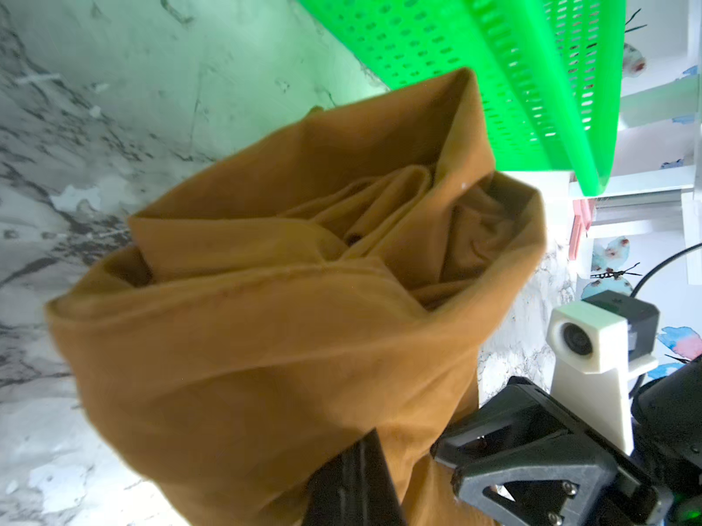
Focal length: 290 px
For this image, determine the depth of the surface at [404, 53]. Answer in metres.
From the viewpoint of this photo, the surface at [404, 53] is 0.152 metres away.
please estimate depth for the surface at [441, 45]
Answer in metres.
From the viewpoint of this photo, the surface at [441, 45] is 0.139 metres away.
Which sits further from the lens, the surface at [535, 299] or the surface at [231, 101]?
Of the surface at [231, 101] and the surface at [535, 299], the more distant from the viewpoint is the surface at [535, 299].
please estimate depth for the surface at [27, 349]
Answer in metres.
The z-distance from the camera to the surface at [27, 349] is 0.089 metres.
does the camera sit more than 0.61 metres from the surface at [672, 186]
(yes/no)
No.
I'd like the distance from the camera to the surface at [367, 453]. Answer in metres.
The surface at [367, 453] sits 0.069 metres from the camera.
